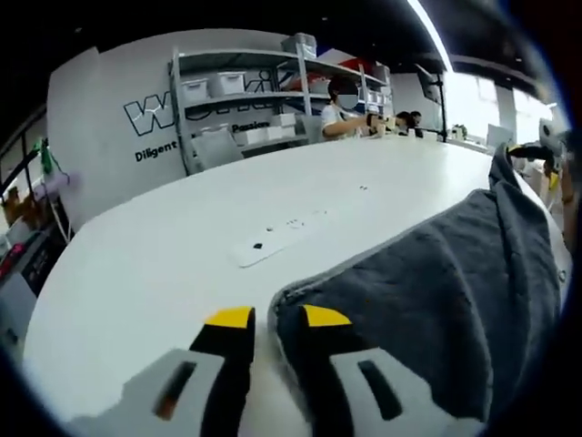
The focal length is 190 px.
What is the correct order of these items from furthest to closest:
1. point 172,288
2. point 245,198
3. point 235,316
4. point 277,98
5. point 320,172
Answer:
point 277,98 → point 320,172 → point 245,198 → point 172,288 → point 235,316

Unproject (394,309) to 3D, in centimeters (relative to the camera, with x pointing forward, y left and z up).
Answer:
(10.9, -7.5, -6.3)

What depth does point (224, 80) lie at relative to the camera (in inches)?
54.90

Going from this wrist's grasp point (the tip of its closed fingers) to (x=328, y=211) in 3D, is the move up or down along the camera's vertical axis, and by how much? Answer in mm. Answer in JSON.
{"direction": "up", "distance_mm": 62}

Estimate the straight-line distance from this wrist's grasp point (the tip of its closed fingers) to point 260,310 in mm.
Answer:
34

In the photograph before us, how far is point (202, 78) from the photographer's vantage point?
1632 millimetres

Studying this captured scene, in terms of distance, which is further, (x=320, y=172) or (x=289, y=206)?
(x=320, y=172)

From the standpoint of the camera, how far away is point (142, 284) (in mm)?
177

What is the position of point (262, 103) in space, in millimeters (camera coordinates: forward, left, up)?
(2190, 343, 1533)

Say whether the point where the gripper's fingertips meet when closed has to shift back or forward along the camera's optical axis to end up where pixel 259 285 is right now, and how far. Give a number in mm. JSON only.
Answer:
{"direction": "forward", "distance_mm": 47}

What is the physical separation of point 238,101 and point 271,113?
26.39 inches

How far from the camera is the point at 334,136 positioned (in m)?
1.40

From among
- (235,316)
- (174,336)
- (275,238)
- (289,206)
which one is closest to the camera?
(235,316)

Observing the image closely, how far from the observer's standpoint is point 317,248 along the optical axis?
0.21 m

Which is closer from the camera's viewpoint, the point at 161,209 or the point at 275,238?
the point at 275,238

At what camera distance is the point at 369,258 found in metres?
0.16

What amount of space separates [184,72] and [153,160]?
3.499ft

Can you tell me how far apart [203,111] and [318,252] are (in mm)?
2241

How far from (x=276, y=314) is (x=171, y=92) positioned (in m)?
2.47

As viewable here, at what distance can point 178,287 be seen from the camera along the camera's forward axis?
0.571 feet

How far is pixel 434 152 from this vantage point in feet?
2.28

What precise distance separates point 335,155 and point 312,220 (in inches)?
20.20

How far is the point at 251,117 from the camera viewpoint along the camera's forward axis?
2.20m

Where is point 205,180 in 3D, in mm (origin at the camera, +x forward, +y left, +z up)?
(603, 284, 132)

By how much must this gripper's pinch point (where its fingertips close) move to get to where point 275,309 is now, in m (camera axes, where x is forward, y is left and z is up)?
(-0.005, 0.006, -0.010)

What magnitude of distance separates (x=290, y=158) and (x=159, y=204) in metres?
0.49
